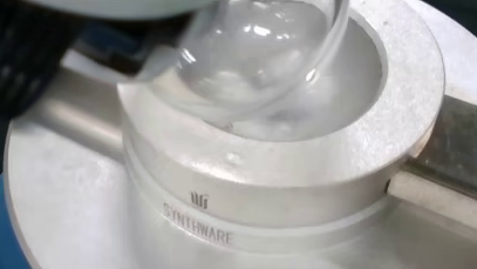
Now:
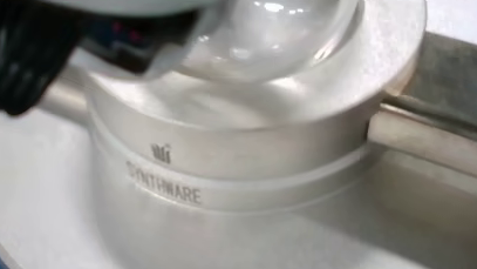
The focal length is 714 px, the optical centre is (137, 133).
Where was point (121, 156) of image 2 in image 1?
[158, 197]
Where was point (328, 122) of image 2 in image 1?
[356, 182]
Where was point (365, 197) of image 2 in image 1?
[382, 244]
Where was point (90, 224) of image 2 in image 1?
[130, 260]
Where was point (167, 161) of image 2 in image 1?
[203, 206]
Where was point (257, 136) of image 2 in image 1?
[291, 193]
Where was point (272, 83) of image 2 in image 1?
[305, 143]
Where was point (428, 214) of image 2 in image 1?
[439, 261]
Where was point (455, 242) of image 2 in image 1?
out of view
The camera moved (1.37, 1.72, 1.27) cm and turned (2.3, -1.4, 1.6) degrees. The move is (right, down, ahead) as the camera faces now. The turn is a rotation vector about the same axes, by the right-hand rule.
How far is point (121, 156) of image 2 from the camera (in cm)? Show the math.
Match in image 1: (158, 197)
Lens distortion: small
Without the rotation = (158, 197) rotated by (-2.3, 1.4, -1.6) degrees = (178, 225)
Disparity in y = 225 - 156 = 69 px
Pixels from centre = 225 - 133 = 92 px
Depth = (focal length * move down - pixels from centre * move ahead) / disparity = (714 * 1.72 - 92 * 1.27) / 69 = (1228.08 - 116.84) / 69 = 1111.24 / 69 = 16.1 cm
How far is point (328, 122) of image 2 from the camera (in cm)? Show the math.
Match in image 1: (356, 182)
Lens distortion: small
Without the rotation = (356, 182) rotated by (-2.3, 1.4, -1.6) degrees = (378, 205)
Disparity in y = 205 - 122 = 83 px
Pixels from centre = 205 - 133 = 72 px
Depth = (focal length * move down - pixels from centre * move ahead) / disparity = (714 * 1.72 - 72 * 1.27) / 83 = (1228.08 - 91.44) / 83 = 1136.64 / 83 = 13.7 cm
